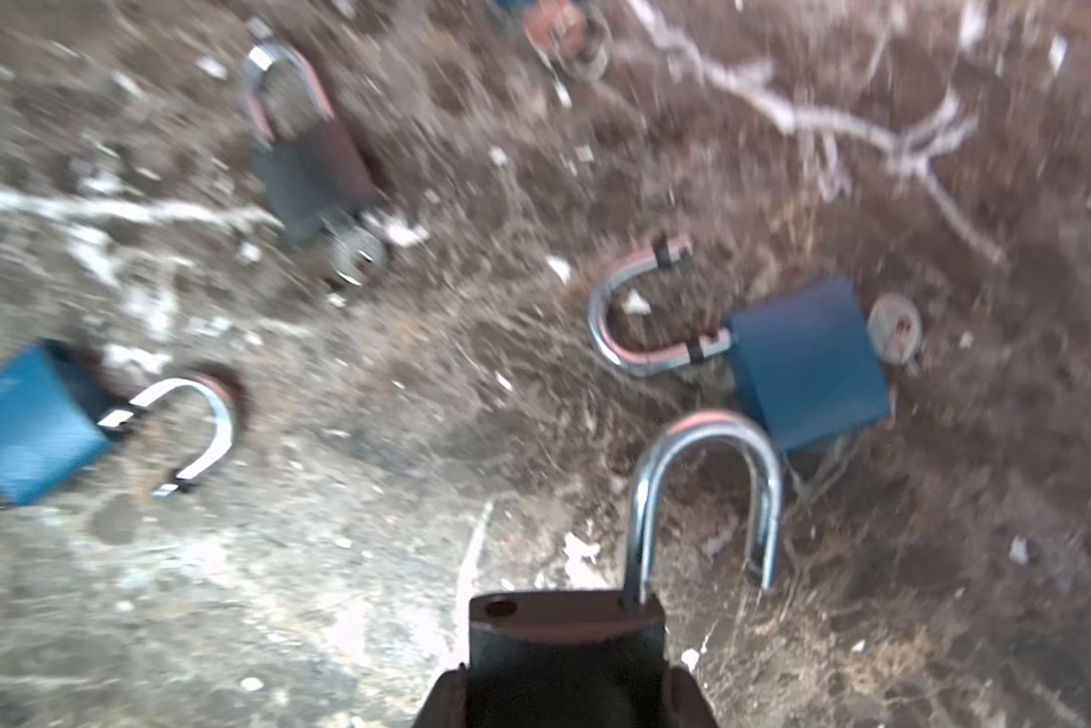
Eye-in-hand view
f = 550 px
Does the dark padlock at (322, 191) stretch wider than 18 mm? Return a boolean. True
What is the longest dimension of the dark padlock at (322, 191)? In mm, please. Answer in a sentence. It measures roughly 83 mm.
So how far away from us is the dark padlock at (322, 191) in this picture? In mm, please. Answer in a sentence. I'd say 171 mm.
